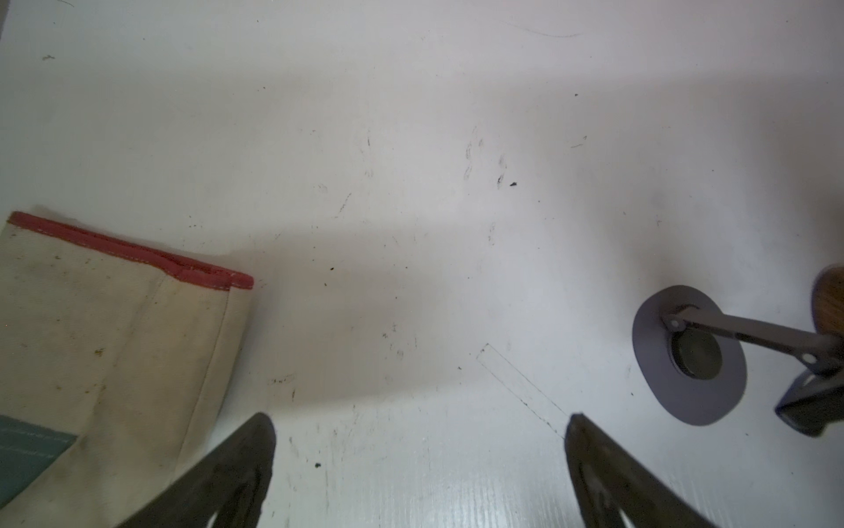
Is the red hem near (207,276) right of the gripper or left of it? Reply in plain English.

Horizontally, the red hem near (207,276) is offset from the gripper to the left.

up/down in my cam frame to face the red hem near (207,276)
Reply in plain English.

For the fingers to point right at the red hem near (207,276), the wrist-cam view says move up.

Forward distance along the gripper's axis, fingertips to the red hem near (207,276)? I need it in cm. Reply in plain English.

Depth-wise, along the approach, the red hem near (207,276) lies in front of the fingers by 7.3 centimetres.

